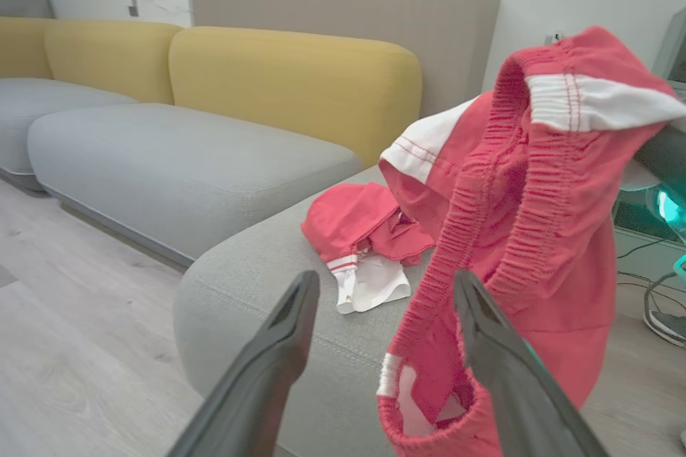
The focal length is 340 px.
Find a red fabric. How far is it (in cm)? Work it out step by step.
Pixel: (355, 223)
Opposite edges: (366, 251), (368, 184)
Size in the image = sqrt((368 - 366)**2 + (251 - 184)**2) = 67 px
Actual size ~ 9.3 cm
Depth = focal length * actual size / size in the image = 340 * 9.3 / 67 = 47.2 cm
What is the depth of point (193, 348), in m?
0.52
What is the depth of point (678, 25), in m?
0.97
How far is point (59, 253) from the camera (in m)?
1.02
